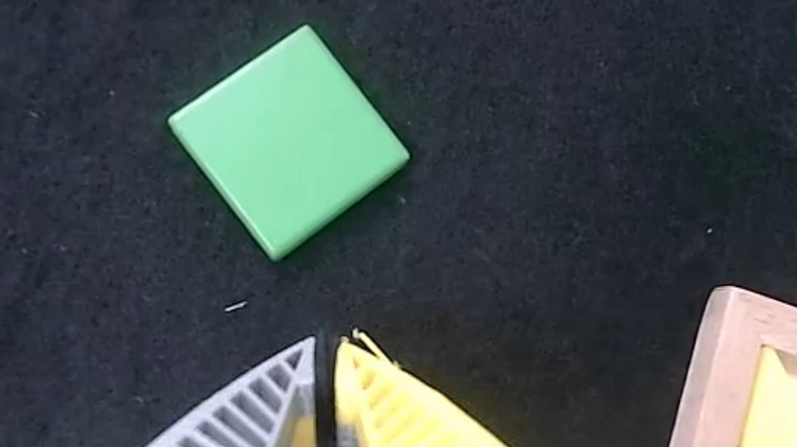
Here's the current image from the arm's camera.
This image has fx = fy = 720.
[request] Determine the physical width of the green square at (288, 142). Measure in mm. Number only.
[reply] 35
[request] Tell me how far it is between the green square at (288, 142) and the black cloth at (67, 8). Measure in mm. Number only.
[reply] 55
